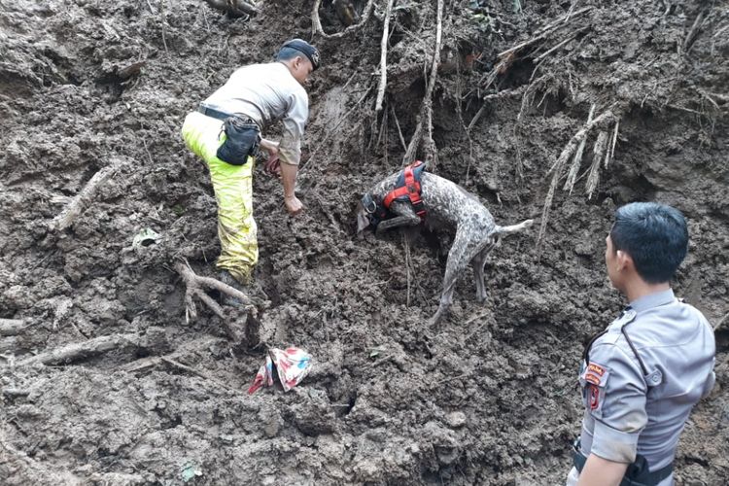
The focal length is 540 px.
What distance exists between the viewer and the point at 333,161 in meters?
5.09

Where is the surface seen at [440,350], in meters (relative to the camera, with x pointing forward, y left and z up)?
(4.03, -0.57, -0.80)

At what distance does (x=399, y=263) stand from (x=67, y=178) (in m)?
2.72

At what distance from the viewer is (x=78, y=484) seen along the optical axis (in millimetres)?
2680

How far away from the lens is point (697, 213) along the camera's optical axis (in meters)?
4.41

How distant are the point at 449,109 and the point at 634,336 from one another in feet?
13.1

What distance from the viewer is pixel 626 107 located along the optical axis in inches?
184

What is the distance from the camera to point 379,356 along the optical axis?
12.7ft

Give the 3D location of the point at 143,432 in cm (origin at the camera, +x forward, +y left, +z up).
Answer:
(302, 123, -106)

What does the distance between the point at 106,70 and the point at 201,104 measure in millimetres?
1402

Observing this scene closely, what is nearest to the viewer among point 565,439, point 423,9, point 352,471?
point 352,471

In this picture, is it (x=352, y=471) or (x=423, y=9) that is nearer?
(x=352, y=471)

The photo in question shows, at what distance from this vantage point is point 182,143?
15.4ft

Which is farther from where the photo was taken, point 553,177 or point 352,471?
point 553,177

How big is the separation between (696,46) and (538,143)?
4.86 feet

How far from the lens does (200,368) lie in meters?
3.56

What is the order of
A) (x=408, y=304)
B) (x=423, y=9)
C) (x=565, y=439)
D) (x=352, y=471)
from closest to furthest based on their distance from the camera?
(x=352, y=471) → (x=565, y=439) → (x=408, y=304) → (x=423, y=9)

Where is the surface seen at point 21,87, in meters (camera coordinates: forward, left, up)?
(4.41, 2.80, 1.26)

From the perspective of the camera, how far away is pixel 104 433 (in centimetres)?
293

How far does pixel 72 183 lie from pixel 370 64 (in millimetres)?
2915

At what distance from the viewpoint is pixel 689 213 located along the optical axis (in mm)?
4445

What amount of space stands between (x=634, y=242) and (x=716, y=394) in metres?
2.74

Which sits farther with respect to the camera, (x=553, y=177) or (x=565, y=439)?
(x=553, y=177)
